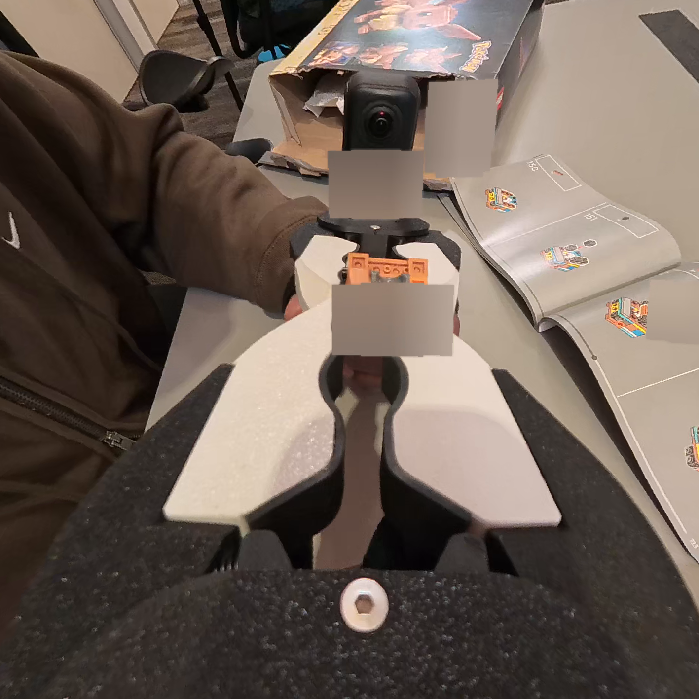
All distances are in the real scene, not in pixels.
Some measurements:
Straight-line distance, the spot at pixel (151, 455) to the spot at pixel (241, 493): 2.0 centimeters.
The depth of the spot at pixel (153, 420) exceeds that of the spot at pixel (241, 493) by 27.7 centimeters.
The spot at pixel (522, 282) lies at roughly 31.3 centimeters from the camera.
